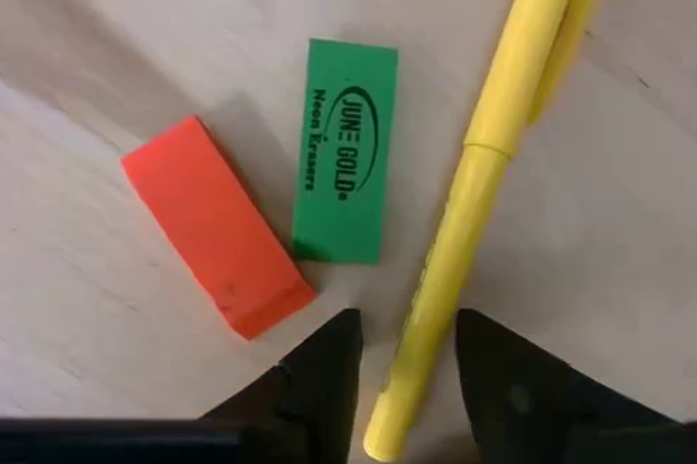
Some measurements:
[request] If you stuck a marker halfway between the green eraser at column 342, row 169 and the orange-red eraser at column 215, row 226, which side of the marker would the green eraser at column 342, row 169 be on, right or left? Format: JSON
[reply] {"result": "right"}
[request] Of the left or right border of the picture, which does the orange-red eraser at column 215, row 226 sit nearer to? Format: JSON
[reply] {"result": "left"}
